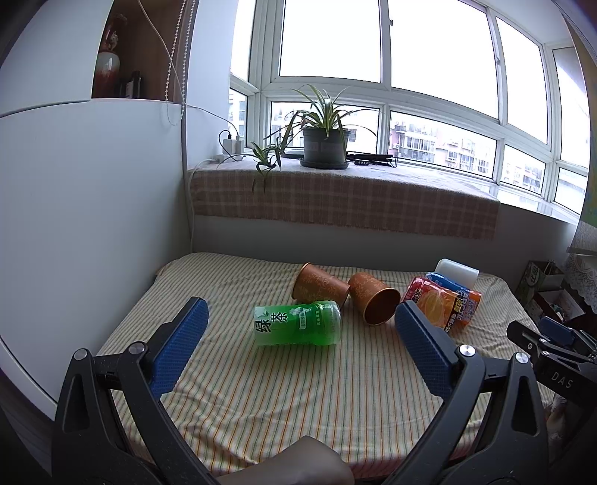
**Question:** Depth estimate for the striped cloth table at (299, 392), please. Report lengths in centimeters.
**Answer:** about 23.7 centimeters

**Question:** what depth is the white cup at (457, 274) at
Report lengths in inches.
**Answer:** about 14.7 inches

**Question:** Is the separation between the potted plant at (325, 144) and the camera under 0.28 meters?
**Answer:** no

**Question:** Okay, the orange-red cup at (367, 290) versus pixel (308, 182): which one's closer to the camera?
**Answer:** the orange-red cup at (367, 290)

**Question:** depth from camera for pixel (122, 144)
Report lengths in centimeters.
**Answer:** about 33.8 centimeters

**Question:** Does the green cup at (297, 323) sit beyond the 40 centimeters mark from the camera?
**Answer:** no

